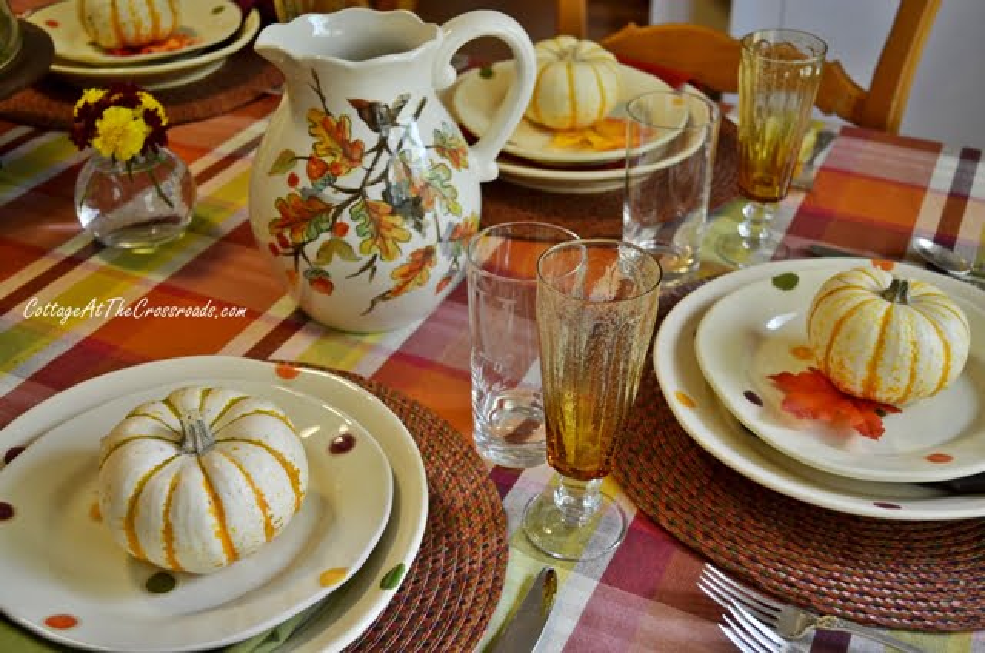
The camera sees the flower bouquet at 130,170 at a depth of 124 centimetres.
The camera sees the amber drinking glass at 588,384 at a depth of 95 centimetres.
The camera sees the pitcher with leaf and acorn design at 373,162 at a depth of 110 centimetres.
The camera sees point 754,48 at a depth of 123 centimetres.
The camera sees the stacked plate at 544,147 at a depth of 134 centimetres.
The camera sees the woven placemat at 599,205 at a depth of 131 centimetres.
